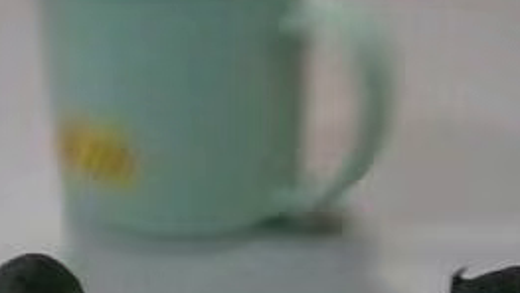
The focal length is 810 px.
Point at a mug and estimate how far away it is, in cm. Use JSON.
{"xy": [182, 14], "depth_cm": 19.8}
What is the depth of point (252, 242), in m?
0.23
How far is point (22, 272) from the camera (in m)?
0.09
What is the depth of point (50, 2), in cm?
21.0
